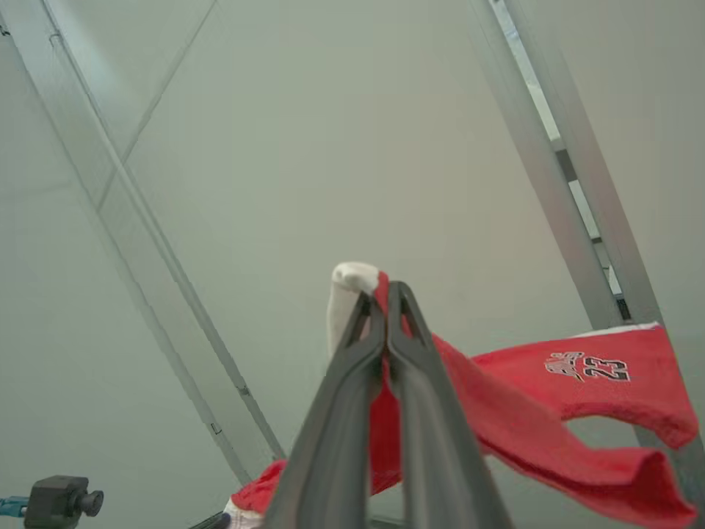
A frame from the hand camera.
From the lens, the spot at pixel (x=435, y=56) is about 42 cm away.
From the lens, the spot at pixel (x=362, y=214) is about 57 cm away.
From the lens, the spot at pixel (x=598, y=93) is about 34 cm away.
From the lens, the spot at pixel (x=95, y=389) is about 89 cm away.
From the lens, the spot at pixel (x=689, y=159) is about 32 cm away.
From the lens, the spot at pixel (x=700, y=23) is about 28 cm away.
